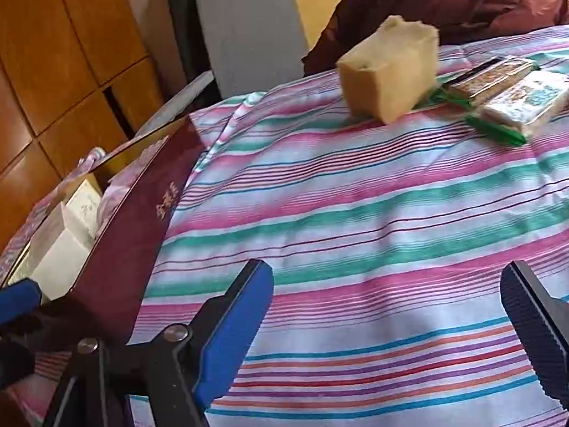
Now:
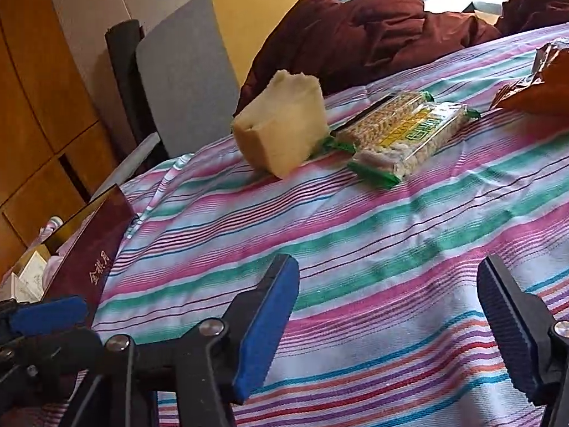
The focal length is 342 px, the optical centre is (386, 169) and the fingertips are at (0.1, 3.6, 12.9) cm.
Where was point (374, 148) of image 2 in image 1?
[496, 105]
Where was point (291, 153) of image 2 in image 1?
[401, 99]
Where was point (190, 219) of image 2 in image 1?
[279, 155]
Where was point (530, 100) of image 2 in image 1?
out of view
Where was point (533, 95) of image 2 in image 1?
out of view
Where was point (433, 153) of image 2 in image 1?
[550, 120]
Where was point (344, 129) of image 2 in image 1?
[456, 83]
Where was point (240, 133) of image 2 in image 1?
[349, 72]
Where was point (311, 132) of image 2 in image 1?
[421, 82]
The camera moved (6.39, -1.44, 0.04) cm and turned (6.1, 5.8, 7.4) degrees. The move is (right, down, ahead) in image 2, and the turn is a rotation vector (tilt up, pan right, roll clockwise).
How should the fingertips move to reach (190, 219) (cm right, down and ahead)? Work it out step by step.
Match in image 1: (279, 155)
Lens distortion: too large to triangulate
Estimated depth ≈ 28.8 cm
Right of the camera ≈ -18.9 cm
Down from the camera ≈ 4.8 cm
Offset = (right, down, depth) − fingertips = (-18.9, 4.8, 28.8) − (0.1, 3.6, 12.9) = (-19.0, 1.2, 15.9) cm
Would the fingertips close on that exact spot? no
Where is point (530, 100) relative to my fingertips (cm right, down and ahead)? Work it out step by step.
Match in image 1: out of view, so can't triangulate
Estimated depth ≈ 24.9 cm
Right of the camera ≈ 11.4 cm
Down from the camera ≈ -5.4 cm
Offset = (right, down, depth) − fingertips = (11.4, -5.4, 24.9) − (0.1, 3.6, 12.9) = (11.3, -9.0, 12.0) cm
Would the fingertips close on that exact spot? no
